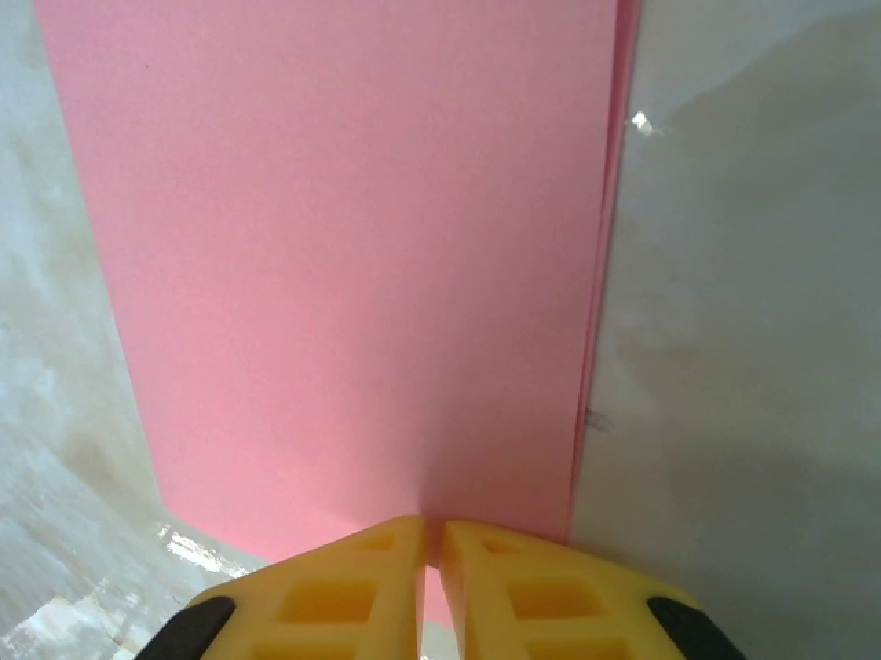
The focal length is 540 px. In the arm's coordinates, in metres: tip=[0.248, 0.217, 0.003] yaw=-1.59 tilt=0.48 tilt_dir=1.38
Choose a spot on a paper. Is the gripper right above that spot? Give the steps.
Paper: at (358, 248)
Spot straight below the gripper: (444, 540)
Offset right in the picture ≈ -0.010 m
Offset up in the picture ≈ 0.051 m
Picture right, in the arm's axes = (cos(yaw), sin(yaw)) = (cos(-1.59), sin(-1.59)) = (-0.019, -1.000)
Picture up, in the arm's axes = (-sin(yaw), cos(yaw)) = (1.000, -0.019)
Move = offset right × picture right + offset up × picture up = -0.010 × (-0.019, -1.000) + 0.051 × (1.000, -0.019) = (0.051, 0.009) m
New position = tip + move = (0.248, 0.217) + (0.051, 0.009) = (0.299, 0.226) m
Distance to move = √(0.051² + 0.009²) = 0.052 m
Lined up (within 0.02 m)? 0.052 ≥ 0.02, so no
